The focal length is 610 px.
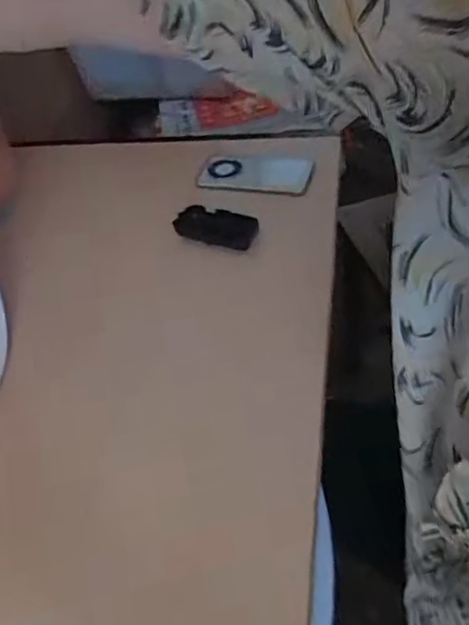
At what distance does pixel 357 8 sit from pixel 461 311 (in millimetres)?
160

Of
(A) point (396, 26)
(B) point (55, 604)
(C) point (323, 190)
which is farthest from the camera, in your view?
(C) point (323, 190)

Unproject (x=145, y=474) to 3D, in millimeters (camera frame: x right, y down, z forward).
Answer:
(-76, 137, 553)

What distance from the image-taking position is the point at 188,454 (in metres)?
0.58

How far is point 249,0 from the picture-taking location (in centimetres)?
24.9

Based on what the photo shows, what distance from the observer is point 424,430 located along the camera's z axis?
0.37 meters

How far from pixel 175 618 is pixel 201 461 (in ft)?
0.40

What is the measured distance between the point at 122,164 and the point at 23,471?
1.945ft

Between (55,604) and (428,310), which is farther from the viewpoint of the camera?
(55,604)

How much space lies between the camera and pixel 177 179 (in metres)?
0.99

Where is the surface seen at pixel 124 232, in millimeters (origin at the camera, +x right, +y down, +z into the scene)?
(-175, -129, 969)

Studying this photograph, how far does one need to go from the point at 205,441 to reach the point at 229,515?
7.1cm

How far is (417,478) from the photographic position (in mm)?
385

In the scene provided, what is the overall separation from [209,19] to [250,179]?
63.5 cm

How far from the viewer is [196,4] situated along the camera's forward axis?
0.859ft

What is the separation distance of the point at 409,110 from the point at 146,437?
0.40 metres

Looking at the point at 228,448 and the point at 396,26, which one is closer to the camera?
the point at 396,26

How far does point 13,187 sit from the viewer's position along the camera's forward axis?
896 mm

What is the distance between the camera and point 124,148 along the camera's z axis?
102.1 centimetres

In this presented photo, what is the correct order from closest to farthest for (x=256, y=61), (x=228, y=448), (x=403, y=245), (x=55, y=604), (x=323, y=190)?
(x=256, y=61), (x=403, y=245), (x=55, y=604), (x=228, y=448), (x=323, y=190)

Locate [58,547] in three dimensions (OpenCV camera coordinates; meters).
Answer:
(-0.141, 0.185, 0.519)

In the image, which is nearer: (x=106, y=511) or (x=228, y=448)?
(x=106, y=511)

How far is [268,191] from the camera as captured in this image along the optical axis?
2.886 feet
